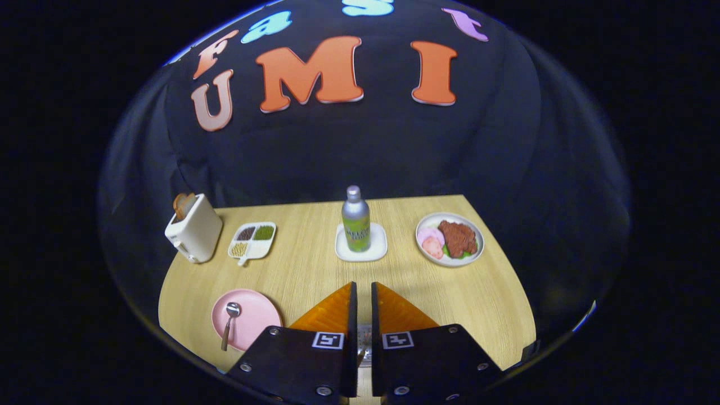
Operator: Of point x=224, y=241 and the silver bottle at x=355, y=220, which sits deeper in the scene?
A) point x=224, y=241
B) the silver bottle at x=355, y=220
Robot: A)
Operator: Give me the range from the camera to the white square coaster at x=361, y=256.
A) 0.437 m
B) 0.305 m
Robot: A)
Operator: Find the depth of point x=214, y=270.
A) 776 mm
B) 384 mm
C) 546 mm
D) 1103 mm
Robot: B)
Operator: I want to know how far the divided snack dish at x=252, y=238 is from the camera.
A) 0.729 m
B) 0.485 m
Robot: B)
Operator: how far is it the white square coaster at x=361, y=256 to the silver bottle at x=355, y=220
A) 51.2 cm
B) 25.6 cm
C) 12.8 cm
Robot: C)
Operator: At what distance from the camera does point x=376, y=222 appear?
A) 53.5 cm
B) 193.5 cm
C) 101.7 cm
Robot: A)
